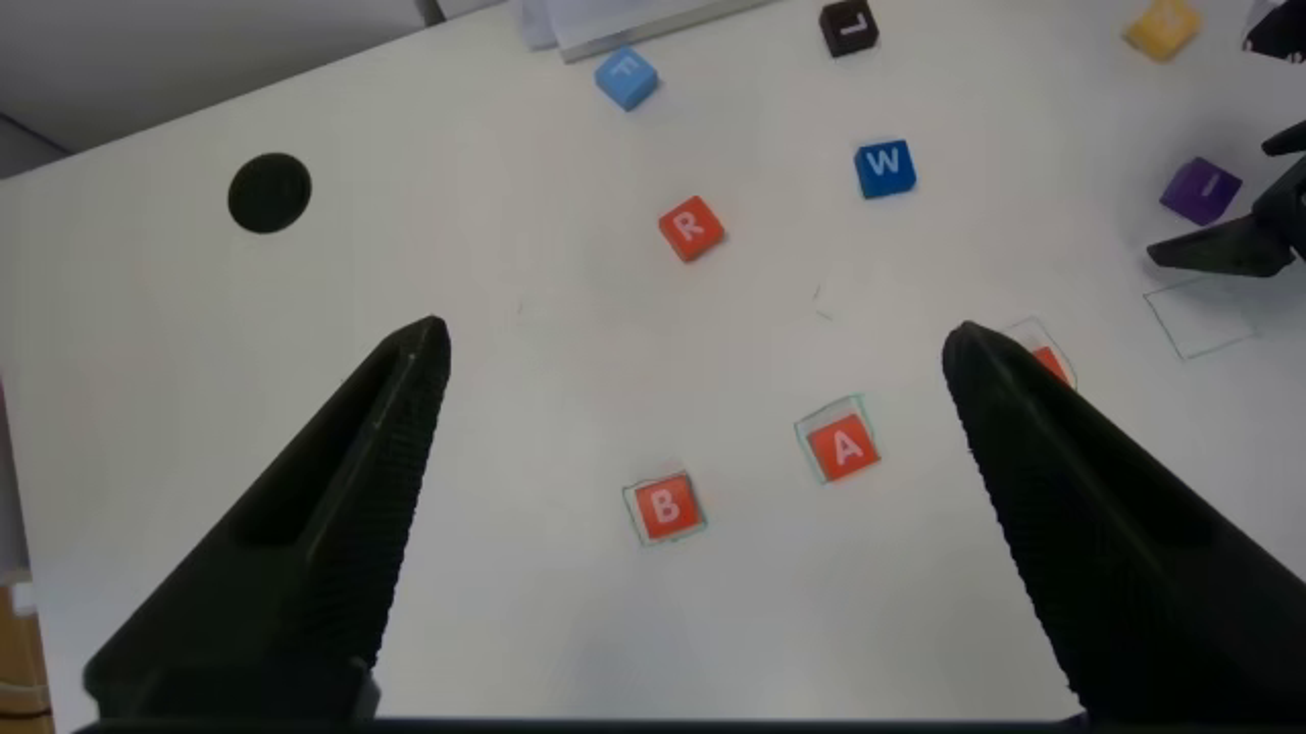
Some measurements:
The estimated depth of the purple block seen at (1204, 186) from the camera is 0.395 m.
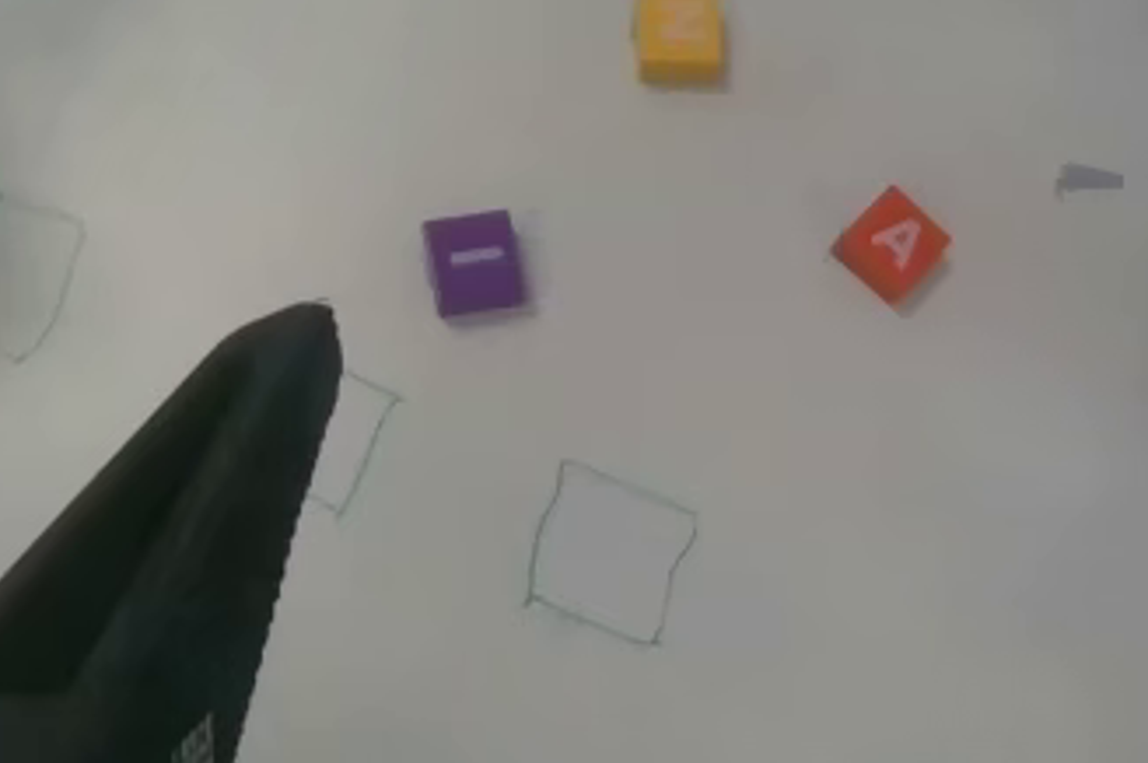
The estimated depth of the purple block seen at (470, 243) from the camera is 0.380 m.
